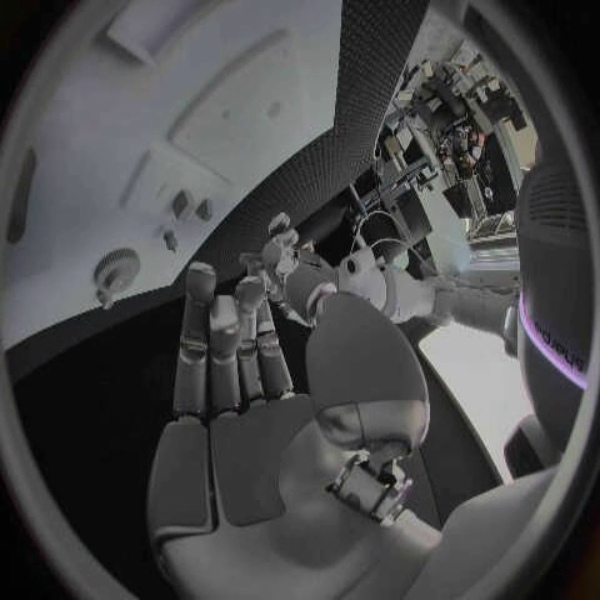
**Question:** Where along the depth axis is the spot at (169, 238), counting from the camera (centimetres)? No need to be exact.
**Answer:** 16 cm

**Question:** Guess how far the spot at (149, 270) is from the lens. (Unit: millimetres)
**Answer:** 199 mm

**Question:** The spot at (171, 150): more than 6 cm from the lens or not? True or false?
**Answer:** True

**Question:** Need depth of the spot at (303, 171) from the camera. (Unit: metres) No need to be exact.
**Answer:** 0.29 m

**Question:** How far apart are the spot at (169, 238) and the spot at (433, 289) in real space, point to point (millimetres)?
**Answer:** 548 mm

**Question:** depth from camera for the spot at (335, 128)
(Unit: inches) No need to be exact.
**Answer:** 8 in

